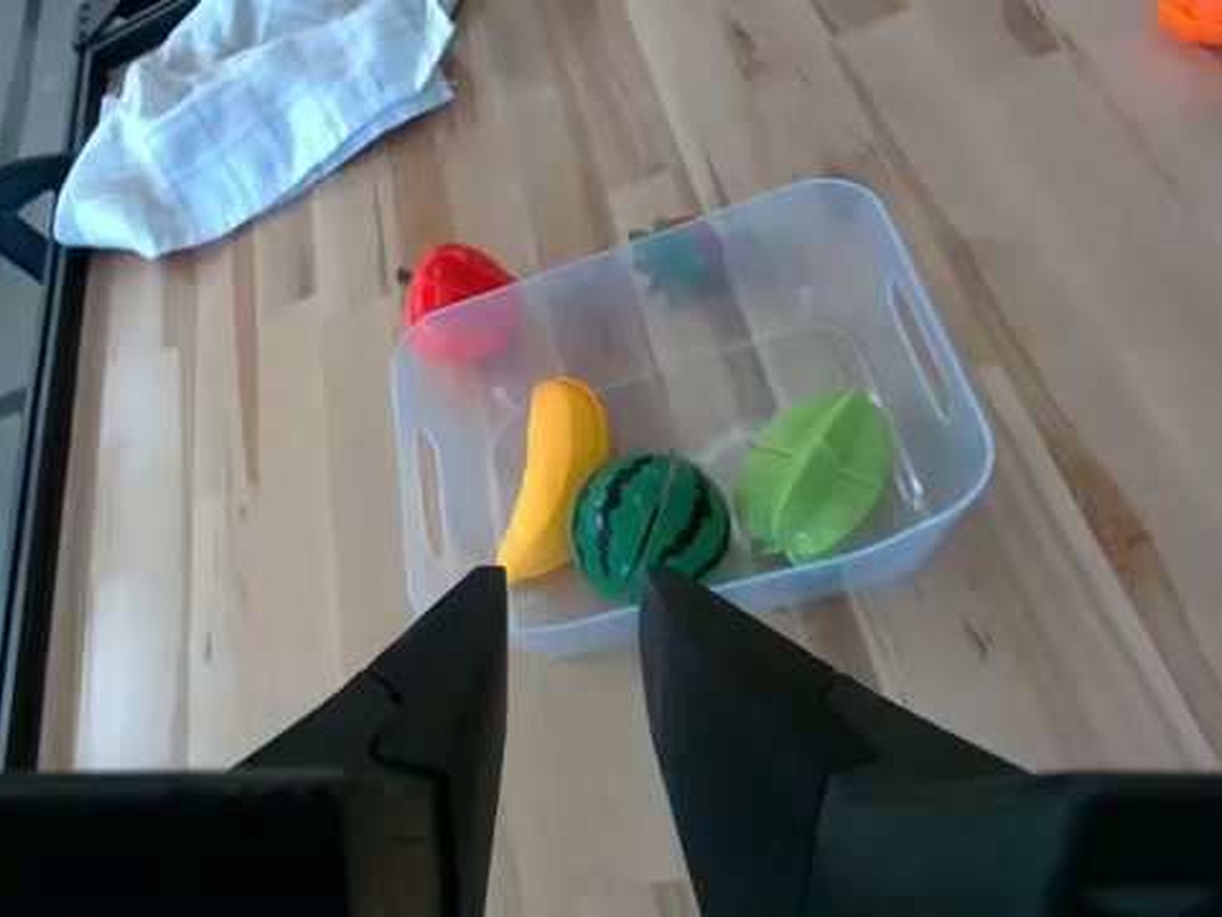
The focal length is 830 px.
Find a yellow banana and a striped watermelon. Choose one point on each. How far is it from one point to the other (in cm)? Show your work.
Yellow banana: pixel (553, 469), depth ~ 35.1 cm
Striped watermelon: pixel (653, 518), depth ~ 31.3 cm
Offset across the image ~ 4.0 cm
Depth offset = 35.1 - 31.3 = 3.8 cm
Total distance = sqrt(offset across the image**2 + depth offset**2) = sqrt(4.0**2 + 3.8**2) = 5.5 cm
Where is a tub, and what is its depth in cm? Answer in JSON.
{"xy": [889, 243], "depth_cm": 34.0}
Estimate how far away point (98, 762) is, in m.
0.415
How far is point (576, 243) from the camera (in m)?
0.438
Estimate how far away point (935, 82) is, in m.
0.397
